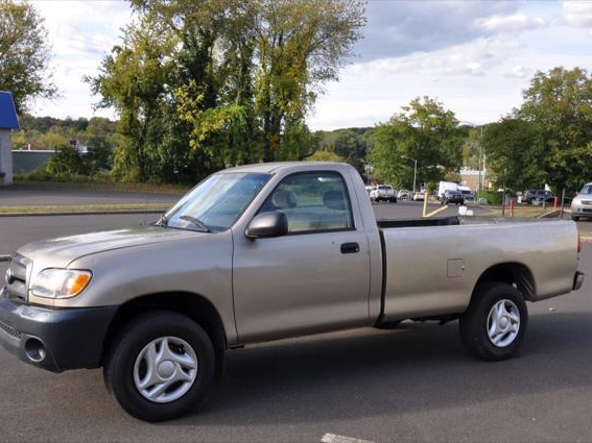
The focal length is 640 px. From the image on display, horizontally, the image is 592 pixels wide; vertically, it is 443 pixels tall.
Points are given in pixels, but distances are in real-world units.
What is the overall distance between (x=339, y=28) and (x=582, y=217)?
23139 millimetres

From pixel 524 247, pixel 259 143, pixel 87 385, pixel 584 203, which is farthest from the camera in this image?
pixel 259 143

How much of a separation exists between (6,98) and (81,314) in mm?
39988

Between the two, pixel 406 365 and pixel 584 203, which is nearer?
pixel 406 365

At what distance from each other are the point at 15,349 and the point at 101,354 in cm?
61

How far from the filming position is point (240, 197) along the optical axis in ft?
16.8

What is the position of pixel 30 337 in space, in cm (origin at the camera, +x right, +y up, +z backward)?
(-175, -76, -421)

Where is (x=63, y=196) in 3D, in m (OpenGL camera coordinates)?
(-11.75, 1.26, -32.20)

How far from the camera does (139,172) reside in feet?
152

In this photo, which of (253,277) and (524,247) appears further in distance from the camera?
(524,247)

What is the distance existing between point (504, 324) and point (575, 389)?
3.01 feet

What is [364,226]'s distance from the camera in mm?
5359

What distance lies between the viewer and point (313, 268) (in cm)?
500

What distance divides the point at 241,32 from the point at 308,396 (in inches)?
1675

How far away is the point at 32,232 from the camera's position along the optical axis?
1687 cm

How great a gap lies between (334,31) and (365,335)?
40.3 metres

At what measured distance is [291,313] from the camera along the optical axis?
4.95 meters

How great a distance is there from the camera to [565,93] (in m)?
35.7

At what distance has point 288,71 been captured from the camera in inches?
1742

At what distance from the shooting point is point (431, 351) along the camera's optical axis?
6478 mm

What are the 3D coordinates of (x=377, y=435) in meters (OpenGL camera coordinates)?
(0.55, -1.44, -4.32)

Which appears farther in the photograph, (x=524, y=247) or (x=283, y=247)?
(x=524, y=247)

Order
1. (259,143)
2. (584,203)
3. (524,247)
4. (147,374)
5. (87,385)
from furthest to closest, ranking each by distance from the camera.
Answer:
(259,143) > (584,203) > (524,247) > (87,385) > (147,374)
